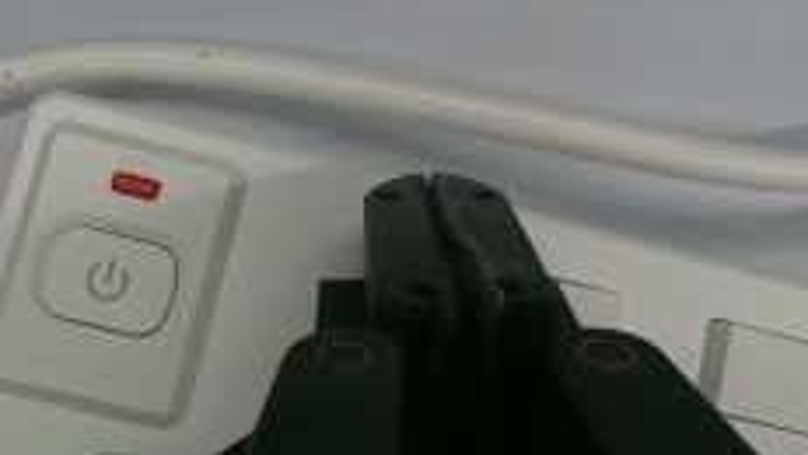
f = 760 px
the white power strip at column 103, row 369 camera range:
104 millimetres.
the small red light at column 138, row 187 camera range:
107 millimetres.
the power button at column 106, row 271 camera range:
105 millimetres.
